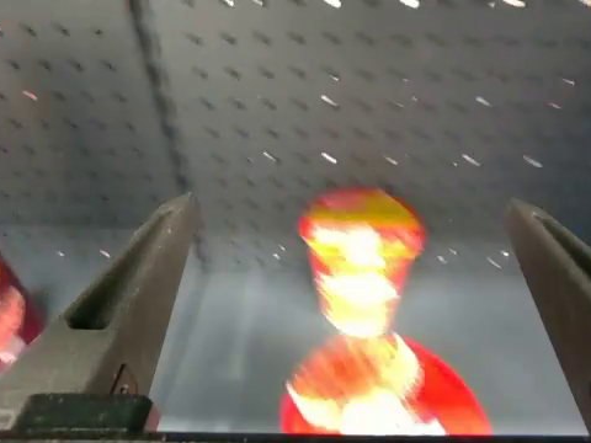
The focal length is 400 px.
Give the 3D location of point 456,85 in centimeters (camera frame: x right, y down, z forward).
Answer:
(12.8, -10.8, 31.1)

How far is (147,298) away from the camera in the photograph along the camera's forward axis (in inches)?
3.52

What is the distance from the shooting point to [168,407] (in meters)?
0.348

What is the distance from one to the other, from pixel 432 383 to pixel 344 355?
0.058 meters

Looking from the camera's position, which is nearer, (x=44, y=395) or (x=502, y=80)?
(x=44, y=395)

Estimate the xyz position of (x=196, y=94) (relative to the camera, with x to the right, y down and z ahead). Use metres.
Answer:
(-0.080, -0.105, 0.336)

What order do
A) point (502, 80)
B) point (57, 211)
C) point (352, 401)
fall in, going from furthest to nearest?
point (57, 211) > point (502, 80) > point (352, 401)

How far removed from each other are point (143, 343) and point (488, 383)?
35.6cm

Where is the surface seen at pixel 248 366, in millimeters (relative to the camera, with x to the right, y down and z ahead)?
(-43, 133, 375)

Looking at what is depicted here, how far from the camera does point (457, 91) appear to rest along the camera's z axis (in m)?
0.314

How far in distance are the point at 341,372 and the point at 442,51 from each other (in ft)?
0.797

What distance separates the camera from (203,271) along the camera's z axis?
0.457 meters

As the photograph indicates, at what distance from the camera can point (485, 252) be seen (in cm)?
41.6

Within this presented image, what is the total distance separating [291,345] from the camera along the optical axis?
0.386m

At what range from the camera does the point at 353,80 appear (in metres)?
0.317

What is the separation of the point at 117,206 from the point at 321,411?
291mm

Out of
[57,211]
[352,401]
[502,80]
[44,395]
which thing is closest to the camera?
[44,395]

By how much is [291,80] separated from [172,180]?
0.151m

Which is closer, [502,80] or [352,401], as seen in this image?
[352,401]

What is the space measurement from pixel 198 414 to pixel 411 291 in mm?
243

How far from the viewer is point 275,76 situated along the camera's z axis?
1.053 feet

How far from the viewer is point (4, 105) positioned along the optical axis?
1.179 ft

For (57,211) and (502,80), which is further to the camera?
(57,211)
